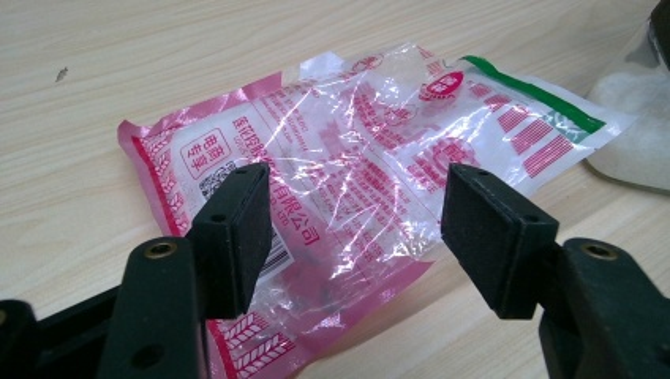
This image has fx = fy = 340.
what depth is the point at x=430, y=315 at
Measure in cm. 15.8 cm
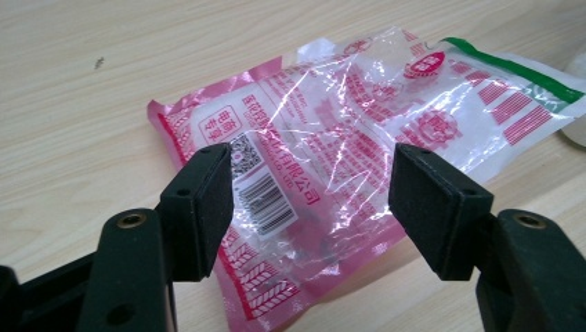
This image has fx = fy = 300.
what depth is the point at x=444, y=155 at
Measure in cm. 16.4 cm
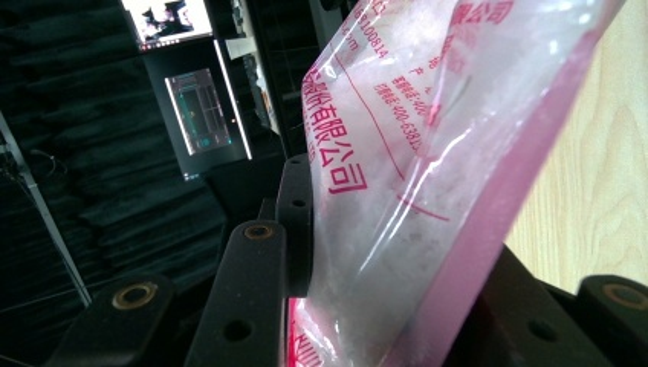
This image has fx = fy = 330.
what depth is the point at x=165, y=98 at
Measure in cm. 165.5 cm
